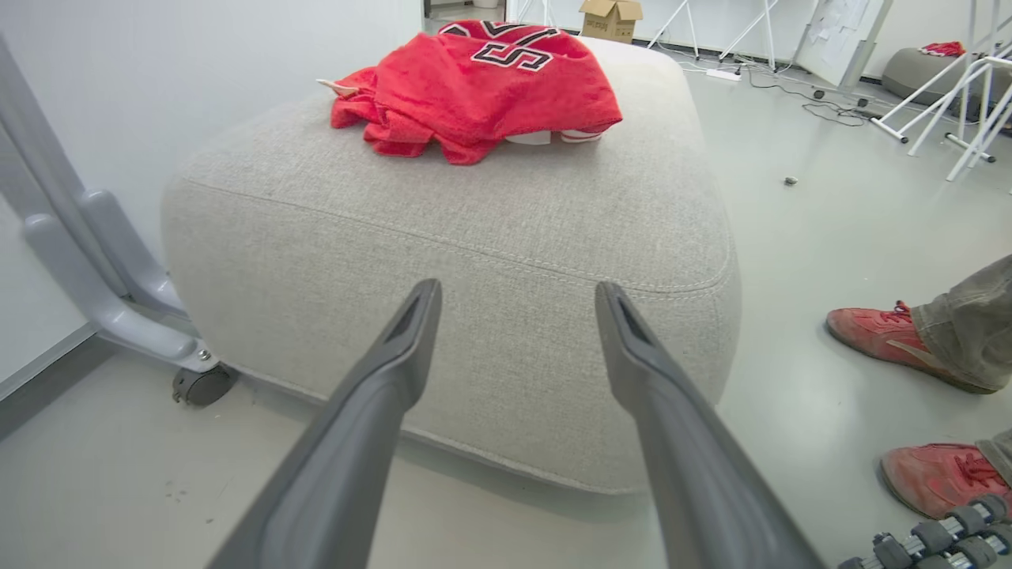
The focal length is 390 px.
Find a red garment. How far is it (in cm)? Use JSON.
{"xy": [486, 81], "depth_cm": 31.4}
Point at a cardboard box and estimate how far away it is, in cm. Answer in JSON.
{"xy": [598, 24], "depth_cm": 262.5}
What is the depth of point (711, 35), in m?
2.798
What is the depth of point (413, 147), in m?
0.329
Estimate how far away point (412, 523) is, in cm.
42.5
